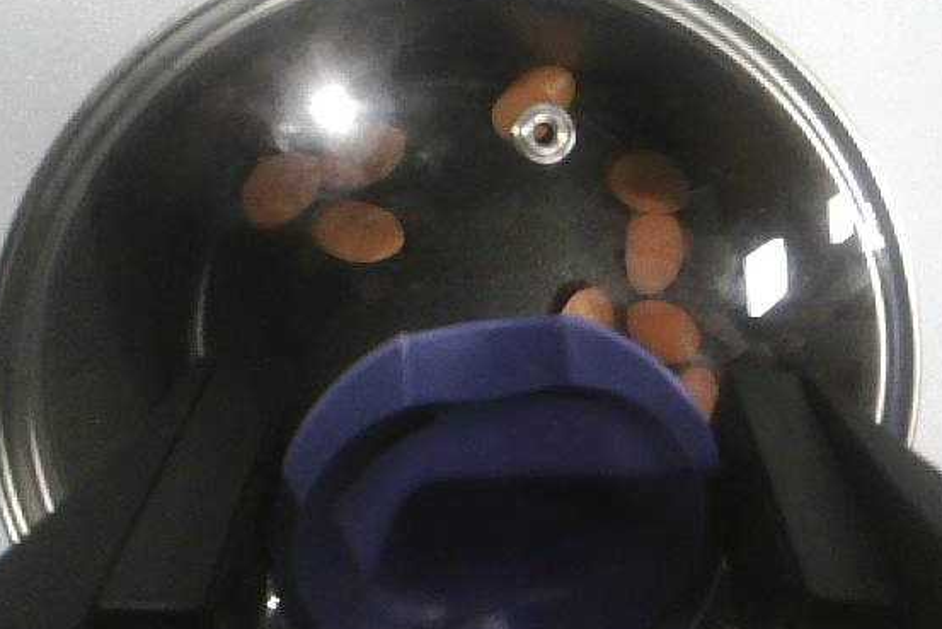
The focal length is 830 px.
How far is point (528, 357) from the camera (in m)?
0.097
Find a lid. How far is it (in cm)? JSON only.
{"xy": [413, 130], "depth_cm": 22.1}
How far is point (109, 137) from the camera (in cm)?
14.4
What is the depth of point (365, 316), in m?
0.229
